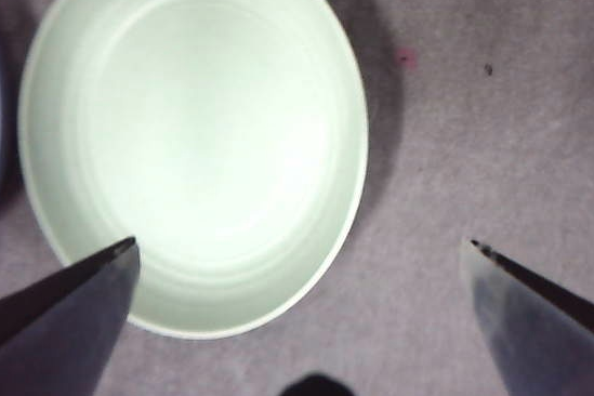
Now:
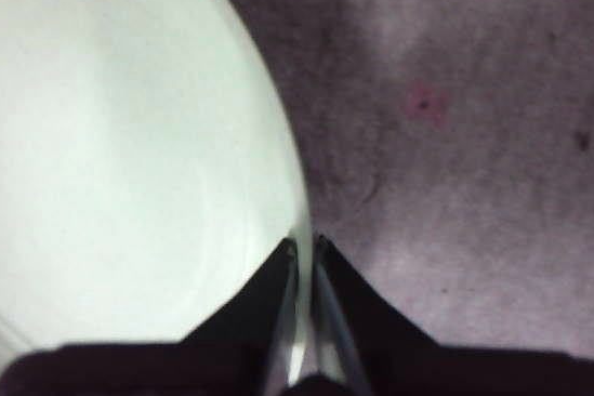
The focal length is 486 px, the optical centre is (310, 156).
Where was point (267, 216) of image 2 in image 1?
[314, 132]
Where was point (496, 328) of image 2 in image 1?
[453, 192]
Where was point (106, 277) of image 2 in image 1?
[206, 189]
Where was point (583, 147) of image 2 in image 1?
[490, 74]
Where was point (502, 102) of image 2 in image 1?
[446, 52]
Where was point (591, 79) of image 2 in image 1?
[490, 36]
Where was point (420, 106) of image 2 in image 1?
[402, 59]
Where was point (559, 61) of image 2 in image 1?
[473, 28]
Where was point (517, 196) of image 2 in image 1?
[458, 106]
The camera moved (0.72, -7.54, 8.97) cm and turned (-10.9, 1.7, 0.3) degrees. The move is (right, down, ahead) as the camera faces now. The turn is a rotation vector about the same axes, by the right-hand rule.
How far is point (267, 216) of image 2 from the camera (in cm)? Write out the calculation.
In image 1: (314, 132)
Lens distortion: small
Without the rotation = (314, 132) rotated by (10.9, -1.7, -0.3) degrees = (299, 37)
Disparity in y = 37 - 216 = -179 px
Pixels from centre = 37 - 156 = -119 px
Depth = (focal length * move down - pixels from centre * move ahead) / disparity = (486 * (-7.54) - (-119) * 8.97) / (-179) = (-3664.44 - (-1067.43)) / (-179) = -2597.01 / (-179) = 14.5 cm
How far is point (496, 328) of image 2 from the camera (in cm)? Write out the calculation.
In image 1: (453, 192)
Lens distortion: small
Without the rotation = (453, 192) rotated by (10.9, -1.7, -0.3) degrees = (438, 99)
Disparity in y = 99 - 328 = -229 px
Pixels from centre = 99 - 156 = -57 px
Depth = (focal length * move down - pixels from centre * move ahead) / disparity = (486 * (-7.54) - (-57) * 8.97) / (-229) = (-3664.44 - (-511.29)) / (-229) = -3153.15 / (-229) = 13.8 cm
